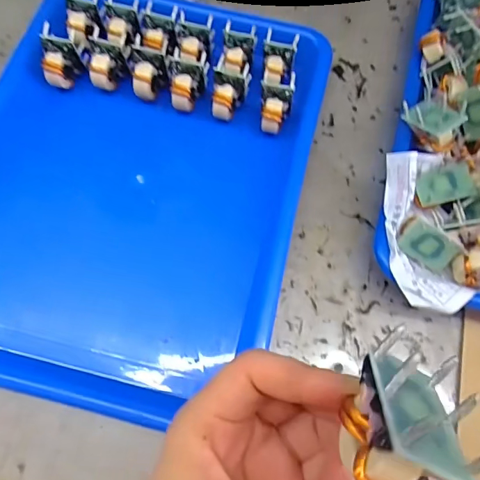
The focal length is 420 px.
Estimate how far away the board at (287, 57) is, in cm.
34.8
